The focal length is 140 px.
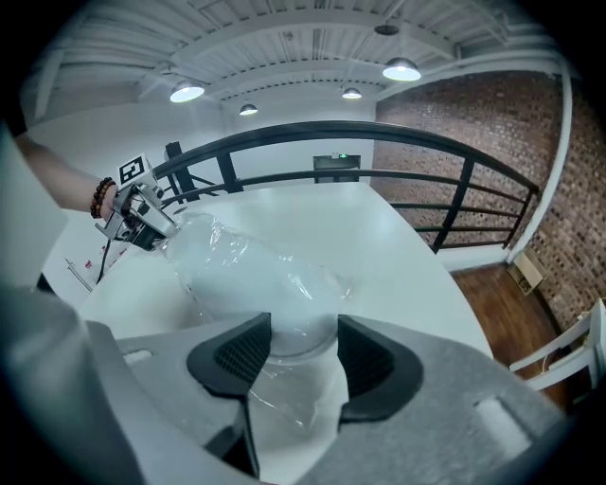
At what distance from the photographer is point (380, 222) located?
10.33 inches

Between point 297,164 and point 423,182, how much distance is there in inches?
162.78

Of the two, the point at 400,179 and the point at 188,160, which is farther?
the point at 400,179

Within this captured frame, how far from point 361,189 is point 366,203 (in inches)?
3.98

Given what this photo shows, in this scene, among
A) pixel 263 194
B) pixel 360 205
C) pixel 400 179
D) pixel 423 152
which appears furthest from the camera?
pixel 400 179

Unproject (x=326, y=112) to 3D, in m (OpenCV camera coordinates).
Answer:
(0.740, -4.405, 3.766)

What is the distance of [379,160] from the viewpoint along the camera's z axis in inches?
176.96

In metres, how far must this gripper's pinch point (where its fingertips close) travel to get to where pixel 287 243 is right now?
0.142

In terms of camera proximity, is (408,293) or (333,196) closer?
(408,293)

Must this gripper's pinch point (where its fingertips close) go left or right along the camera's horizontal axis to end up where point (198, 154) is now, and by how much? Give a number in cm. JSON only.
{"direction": "left", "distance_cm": 51.8}

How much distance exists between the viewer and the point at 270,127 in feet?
1.633

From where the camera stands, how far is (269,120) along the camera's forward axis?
385.7 cm

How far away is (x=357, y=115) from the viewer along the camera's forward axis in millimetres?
3811

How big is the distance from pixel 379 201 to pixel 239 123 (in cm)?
584.6

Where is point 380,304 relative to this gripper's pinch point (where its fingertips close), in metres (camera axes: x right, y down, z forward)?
(0.090, 0.014, 0.032)

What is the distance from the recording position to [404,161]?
10.163ft

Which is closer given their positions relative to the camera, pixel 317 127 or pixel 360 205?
pixel 360 205

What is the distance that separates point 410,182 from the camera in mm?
3028

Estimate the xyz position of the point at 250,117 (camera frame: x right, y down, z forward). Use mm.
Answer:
(-1814, -4247, 3738)

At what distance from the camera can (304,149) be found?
15.094 ft

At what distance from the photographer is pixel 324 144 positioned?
14.855 feet

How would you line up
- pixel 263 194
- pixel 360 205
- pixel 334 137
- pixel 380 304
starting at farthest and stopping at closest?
pixel 334 137, pixel 263 194, pixel 360 205, pixel 380 304

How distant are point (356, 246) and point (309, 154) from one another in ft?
18.377

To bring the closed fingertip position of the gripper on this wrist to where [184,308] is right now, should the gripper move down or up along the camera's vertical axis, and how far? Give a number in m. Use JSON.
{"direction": "down", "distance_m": 0.032}

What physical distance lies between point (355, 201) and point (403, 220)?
0.128 m

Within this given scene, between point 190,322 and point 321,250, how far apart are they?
0.204m

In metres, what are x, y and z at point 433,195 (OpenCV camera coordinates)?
(2.727, -1.012, 2.326)
